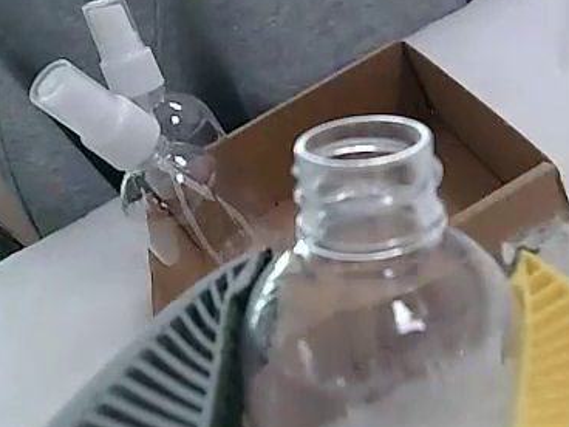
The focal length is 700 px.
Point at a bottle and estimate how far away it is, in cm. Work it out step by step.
Location: (379, 330)
Endpoints: (246, 319), (511, 319)
Size in the image = 511 - 246 = 265 px
Actual size ≈ 3.9 cm
Depth = focal length · actual size / size in the image = 700 · 3.9 / 265 = 10.3 cm
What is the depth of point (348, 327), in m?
0.098
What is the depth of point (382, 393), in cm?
9.7
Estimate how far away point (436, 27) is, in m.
0.476
